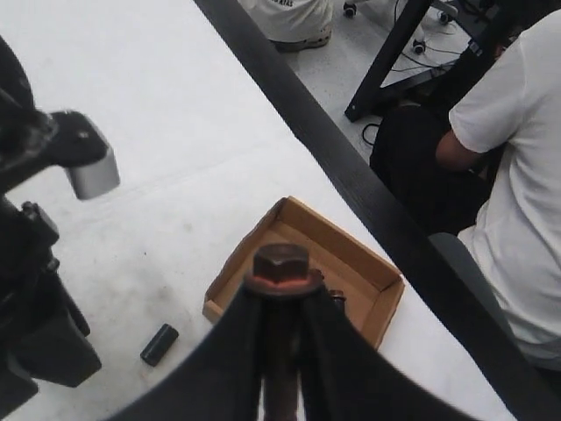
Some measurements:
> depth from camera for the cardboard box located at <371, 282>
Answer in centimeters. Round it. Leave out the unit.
49
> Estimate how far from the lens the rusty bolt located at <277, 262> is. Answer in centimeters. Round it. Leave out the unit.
10
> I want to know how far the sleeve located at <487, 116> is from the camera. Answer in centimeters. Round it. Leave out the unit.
67
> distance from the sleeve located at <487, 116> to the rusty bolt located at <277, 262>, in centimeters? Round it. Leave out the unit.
66
